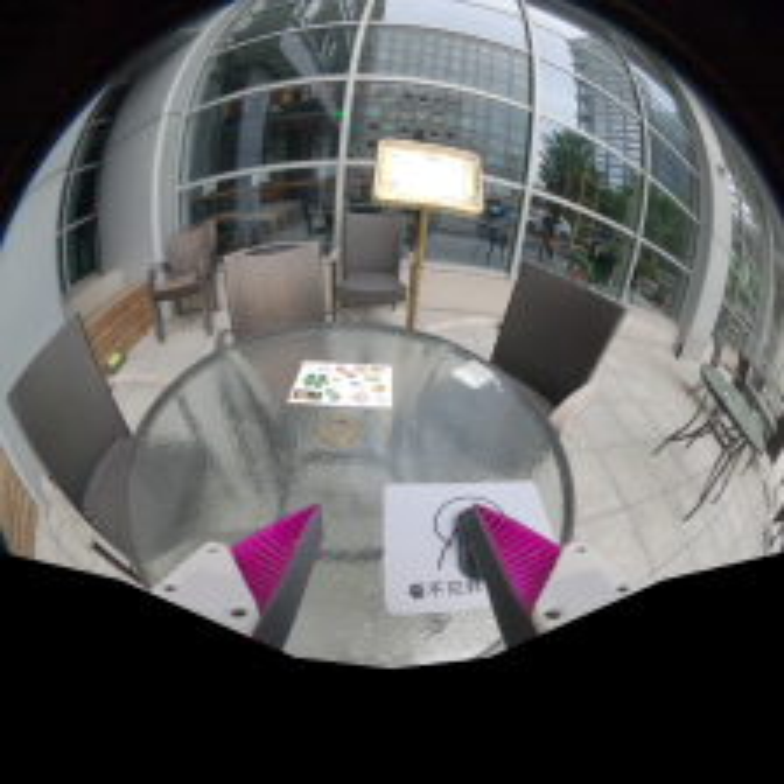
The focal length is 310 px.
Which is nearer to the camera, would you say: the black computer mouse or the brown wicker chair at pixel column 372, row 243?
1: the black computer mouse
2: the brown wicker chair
1: the black computer mouse

